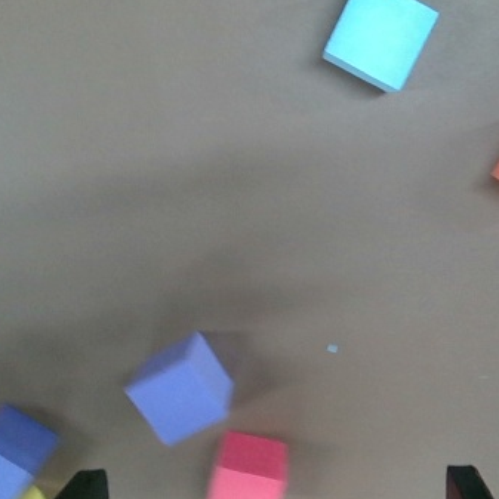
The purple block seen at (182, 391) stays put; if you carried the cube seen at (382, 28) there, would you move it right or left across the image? left
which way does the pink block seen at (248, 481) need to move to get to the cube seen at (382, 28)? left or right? right
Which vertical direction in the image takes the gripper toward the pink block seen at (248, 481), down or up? down
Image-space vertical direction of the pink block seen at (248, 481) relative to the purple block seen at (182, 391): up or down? down
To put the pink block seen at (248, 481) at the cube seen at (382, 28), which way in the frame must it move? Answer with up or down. up
